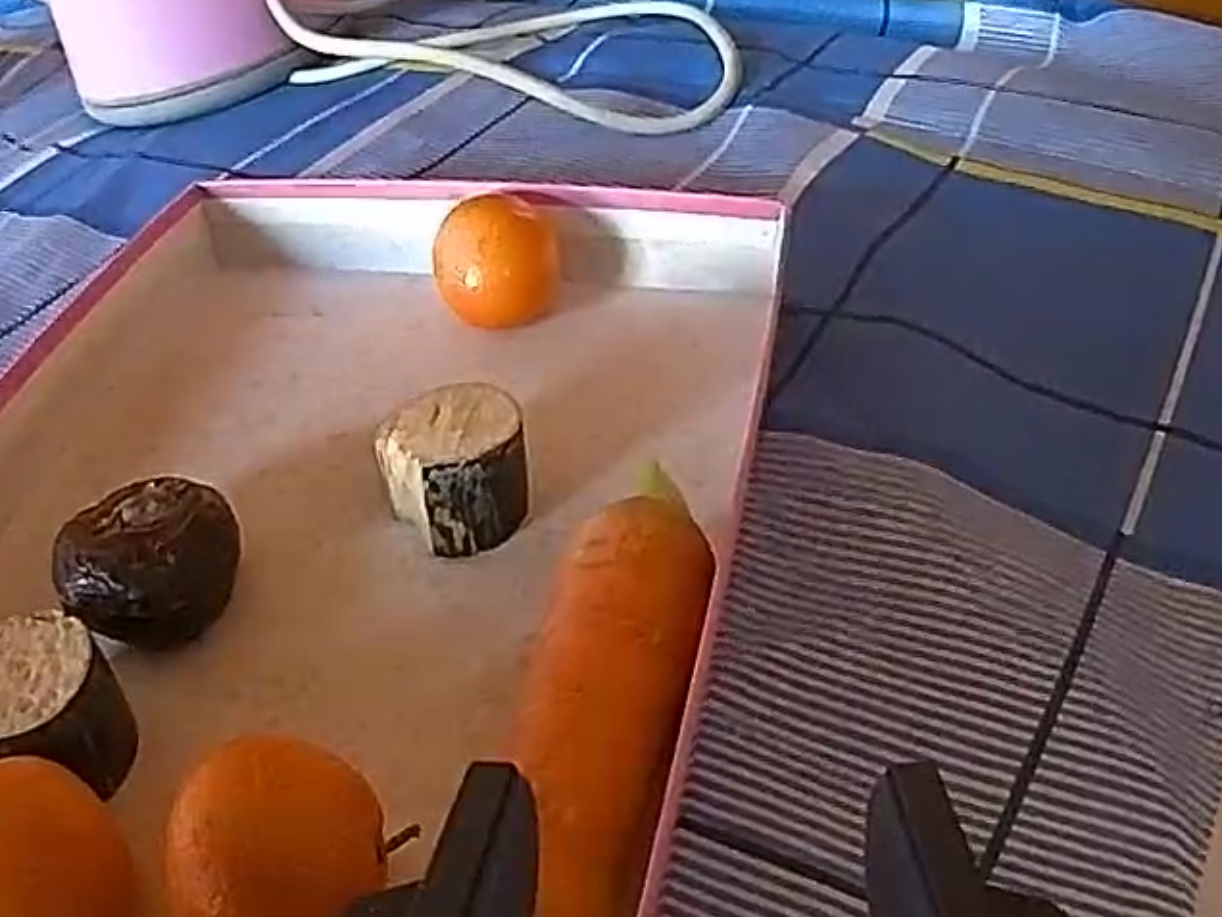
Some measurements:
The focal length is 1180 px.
(1) Suppose a depth sensor's output is colored so far things are bright and near things are dark. Which of the orange near [25, 877] or the tangerine near [494, 252] shows up brighter?
Solution: The tangerine.
(2) Looking from the camera, where would a wedge on the tangerine near [494, 252] stop it from drifting sideways into the orange near [25, 877], right or left?
Solution: Left.
(3) Which direction, right or left from the camera's perspective, does the orange near [25, 877] travel if someone pushes it directly toward the tangerine near [494, 252]?
Solution: Right.
(4) Under the convention that brightness falls off with distance from the lens in a depth image, which object shows up more brightly, the orange near [25, 877] or the tangerine near [494, 252]?
Solution: The orange.
